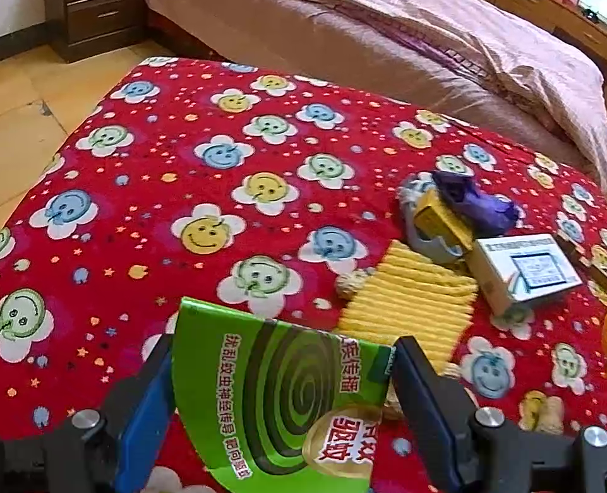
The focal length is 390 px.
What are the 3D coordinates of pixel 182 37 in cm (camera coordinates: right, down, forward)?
(-49.8, -86.7, 138.8)

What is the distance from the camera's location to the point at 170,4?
1.30m

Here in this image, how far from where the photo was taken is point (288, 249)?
218mm

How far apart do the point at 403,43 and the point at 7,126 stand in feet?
4.30

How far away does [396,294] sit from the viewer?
0.19m

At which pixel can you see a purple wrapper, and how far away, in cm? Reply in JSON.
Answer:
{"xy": [477, 203], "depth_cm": 23.0}

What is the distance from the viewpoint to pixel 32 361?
0.14 metres

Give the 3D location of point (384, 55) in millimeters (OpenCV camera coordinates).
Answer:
(212, -492, 906)

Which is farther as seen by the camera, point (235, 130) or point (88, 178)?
point (235, 130)

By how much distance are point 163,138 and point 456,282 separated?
0.22 meters

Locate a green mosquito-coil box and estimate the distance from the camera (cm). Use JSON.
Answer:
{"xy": [282, 415], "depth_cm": 9.6}

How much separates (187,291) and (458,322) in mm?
138

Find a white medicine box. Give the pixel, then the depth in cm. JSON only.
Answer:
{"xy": [528, 269], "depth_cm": 22.3}

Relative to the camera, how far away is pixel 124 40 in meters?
1.46

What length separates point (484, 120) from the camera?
822 mm

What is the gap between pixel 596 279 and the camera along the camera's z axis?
10.66 inches

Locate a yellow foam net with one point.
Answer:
(408, 298)

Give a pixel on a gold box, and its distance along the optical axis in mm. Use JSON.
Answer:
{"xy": [439, 219], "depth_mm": 224}

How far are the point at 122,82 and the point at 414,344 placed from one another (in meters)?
0.33

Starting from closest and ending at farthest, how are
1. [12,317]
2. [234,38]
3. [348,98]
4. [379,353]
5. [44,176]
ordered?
1. [379,353]
2. [12,317]
3. [44,176]
4. [348,98]
5. [234,38]

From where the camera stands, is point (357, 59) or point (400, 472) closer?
point (400, 472)

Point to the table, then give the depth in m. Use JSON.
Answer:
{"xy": [146, 178], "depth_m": 0.228}

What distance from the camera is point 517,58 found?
2.606 feet
